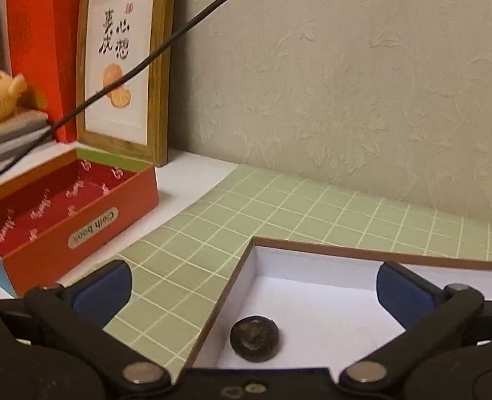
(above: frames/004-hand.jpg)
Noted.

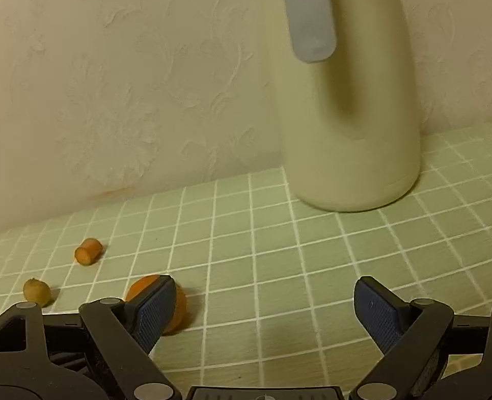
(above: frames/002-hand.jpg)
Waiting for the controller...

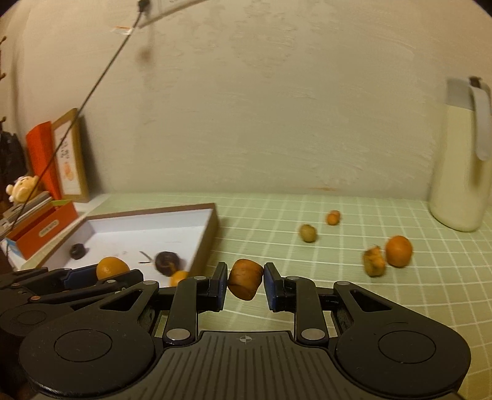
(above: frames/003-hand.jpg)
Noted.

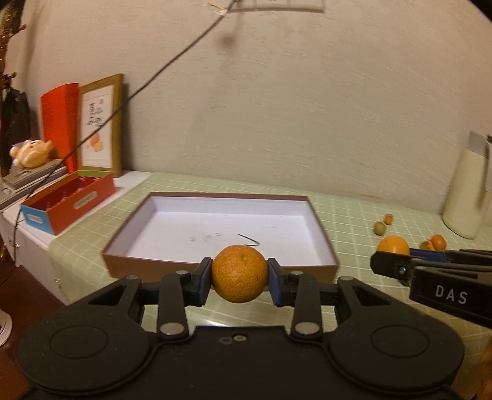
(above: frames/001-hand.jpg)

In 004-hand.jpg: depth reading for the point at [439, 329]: 7.3 cm.
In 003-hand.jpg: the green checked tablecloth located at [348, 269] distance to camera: 27.7 cm.
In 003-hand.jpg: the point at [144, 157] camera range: 61.2 cm.
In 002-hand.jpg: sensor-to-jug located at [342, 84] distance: 26.0 cm.
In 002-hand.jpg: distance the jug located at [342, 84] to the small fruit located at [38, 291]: 30.9 cm.
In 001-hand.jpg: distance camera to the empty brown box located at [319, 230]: 35.5 cm.
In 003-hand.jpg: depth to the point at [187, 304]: 7.3 cm.
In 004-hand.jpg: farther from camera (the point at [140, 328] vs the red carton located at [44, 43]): The red carton located at [44, 43].
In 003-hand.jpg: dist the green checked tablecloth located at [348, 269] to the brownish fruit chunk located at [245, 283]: 21.0 cm.
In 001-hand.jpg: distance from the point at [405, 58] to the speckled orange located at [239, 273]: 62.6 cm.
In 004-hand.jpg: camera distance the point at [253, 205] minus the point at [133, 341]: 18.8 cm.
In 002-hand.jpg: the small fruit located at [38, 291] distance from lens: 30.1 cm.
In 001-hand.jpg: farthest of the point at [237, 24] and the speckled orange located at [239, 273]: The point at [237, 24].
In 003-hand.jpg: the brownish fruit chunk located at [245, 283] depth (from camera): 12.2 cm.
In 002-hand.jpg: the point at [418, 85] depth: 40.0 cm.
